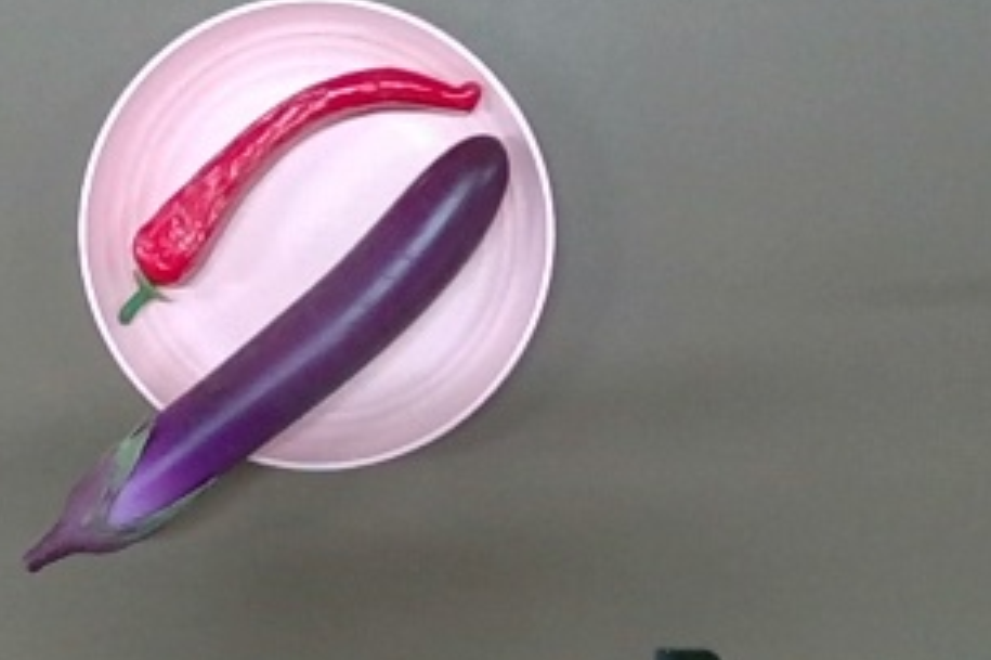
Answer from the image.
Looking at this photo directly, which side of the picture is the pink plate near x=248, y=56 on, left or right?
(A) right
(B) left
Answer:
(B)
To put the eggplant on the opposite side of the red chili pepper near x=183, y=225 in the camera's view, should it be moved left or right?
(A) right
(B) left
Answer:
(B)
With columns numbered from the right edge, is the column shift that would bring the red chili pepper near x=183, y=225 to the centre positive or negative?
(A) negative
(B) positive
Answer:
(A)
